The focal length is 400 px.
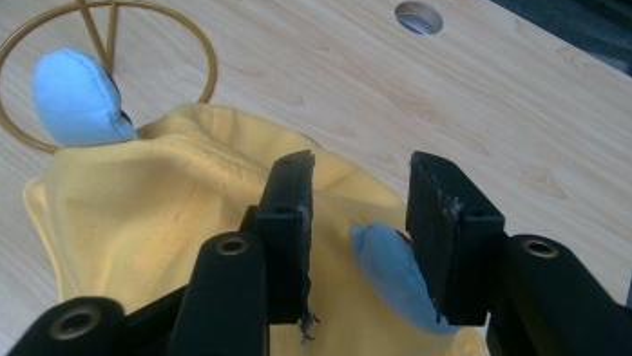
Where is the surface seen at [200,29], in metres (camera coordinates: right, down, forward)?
(-0.100, -0.128, 0.336)

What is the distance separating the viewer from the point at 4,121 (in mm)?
268

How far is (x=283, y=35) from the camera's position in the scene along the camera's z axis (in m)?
0.349

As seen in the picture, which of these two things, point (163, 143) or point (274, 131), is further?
point (274, 131)

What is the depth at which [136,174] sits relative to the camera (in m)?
0.137

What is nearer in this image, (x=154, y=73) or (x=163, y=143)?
(x=163, y=143)

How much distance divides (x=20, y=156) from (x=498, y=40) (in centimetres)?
41.9

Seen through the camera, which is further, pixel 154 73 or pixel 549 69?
pixel 549 69

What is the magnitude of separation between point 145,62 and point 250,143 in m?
0.196

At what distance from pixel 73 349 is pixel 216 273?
0.021 m

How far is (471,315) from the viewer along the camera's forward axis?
80 millimetres

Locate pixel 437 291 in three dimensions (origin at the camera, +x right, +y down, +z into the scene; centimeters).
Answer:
(2.5, 2.4, 8.2)

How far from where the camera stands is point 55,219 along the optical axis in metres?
0.159

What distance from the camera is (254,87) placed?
0.317 m

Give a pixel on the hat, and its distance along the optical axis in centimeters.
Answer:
(163,203), 15.6 centimeters

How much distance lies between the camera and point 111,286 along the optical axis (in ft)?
0.559

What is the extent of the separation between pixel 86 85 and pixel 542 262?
0.126 metres

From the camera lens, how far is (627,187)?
32.3 cm
